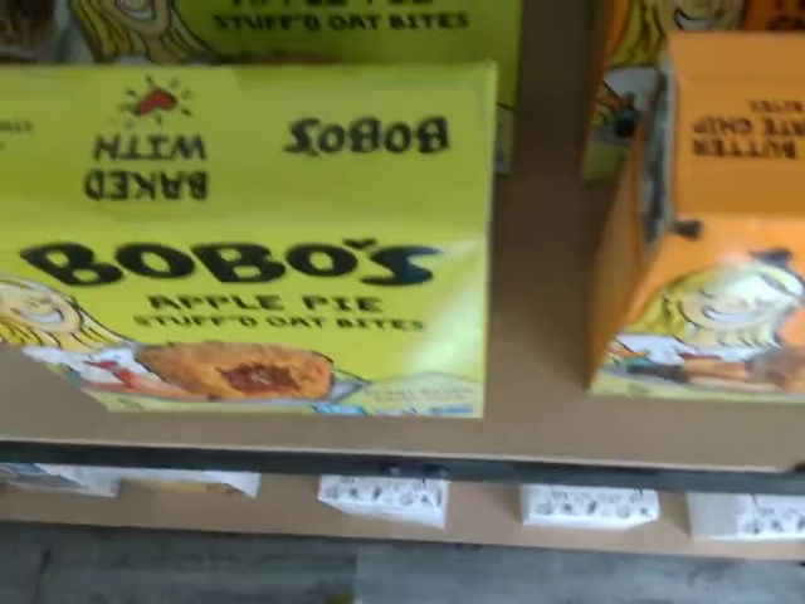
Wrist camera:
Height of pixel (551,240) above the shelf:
0.000 m.
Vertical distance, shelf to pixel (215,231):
0.147 m.
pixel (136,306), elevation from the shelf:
0.106 m.
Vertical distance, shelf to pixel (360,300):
0.111 m.
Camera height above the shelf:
0.301 m.
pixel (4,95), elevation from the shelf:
0.154 m.
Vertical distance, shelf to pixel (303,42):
0.085 m.
